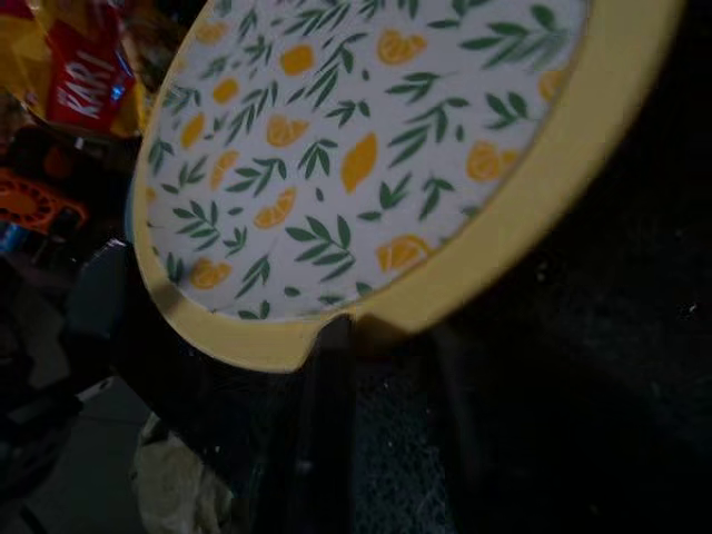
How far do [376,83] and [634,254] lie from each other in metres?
0.093

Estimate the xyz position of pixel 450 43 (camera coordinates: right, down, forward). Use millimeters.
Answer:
(28, -66, 135)

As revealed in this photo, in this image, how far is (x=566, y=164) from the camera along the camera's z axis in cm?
8.4

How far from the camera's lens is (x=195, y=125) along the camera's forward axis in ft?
0.682

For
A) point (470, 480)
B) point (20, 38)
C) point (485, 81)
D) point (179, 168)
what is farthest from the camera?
point (20, 38)

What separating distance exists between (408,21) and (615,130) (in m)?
0.096

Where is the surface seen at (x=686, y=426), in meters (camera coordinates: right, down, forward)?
(0.078, 0.039, 0.107)

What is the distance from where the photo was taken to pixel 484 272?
89 millimetres

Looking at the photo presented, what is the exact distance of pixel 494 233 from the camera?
0.296 ft

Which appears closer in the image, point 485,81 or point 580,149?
point 580,149

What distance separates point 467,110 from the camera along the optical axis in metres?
0.119

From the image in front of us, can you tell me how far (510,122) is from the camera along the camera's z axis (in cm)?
10.6

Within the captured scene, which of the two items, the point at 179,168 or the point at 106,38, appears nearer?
the point at 179,168

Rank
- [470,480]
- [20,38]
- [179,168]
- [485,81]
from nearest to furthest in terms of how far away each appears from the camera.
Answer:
[470,480] → [485,81] → [179,168] → [20,38]

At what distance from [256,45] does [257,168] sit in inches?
2.62

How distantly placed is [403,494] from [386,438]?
17mm

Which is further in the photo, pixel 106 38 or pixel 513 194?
pixel 106 38

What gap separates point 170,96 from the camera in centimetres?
22.5

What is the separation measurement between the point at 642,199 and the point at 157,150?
197 mm

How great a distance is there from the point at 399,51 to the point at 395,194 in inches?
2.18

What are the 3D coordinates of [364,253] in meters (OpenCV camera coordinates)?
(0.002, -0.002, 0.124)

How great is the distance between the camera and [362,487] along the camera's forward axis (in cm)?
14.6

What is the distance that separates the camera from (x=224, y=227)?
0.563 ft
